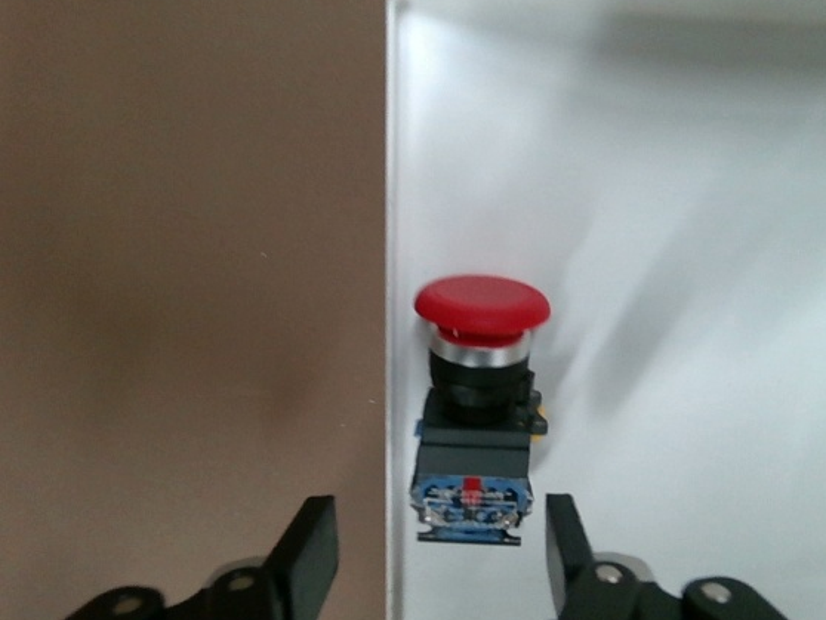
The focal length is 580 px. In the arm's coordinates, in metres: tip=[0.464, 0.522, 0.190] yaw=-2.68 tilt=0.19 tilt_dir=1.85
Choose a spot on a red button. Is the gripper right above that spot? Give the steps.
Red button: pixel (478, 397)
Spot straight below the gripper: (453, 411)
Offset right in the image: about 0.010 m
Offset up in the image: about 0.007 m
Image right, in the arm's axes = (cos(yaw), sin(yaw)) = (cos(-2.68), sin(-2.68)) = (-0.895, -0.445)
Image up, in the arm's axes = (-sin(yaw), cos(yaw)) = (0.445, -0.895)
Move = offset right * image right + offset up * image up = 0.010 * (-0.895, -0.445) + 0.007 * (0.445, -0.895) = (-0.006, -0.011) m
New position = tip + move = (0.464, 0.522) + (-0.006, -0.011) = (0.458, 0.511) m
Length of the move = sqrt((-0.006)^2 + (-0.011)^2) = 0.013 m
Lined up (within 0.02 m)? 0.013 < 0.02, so yes
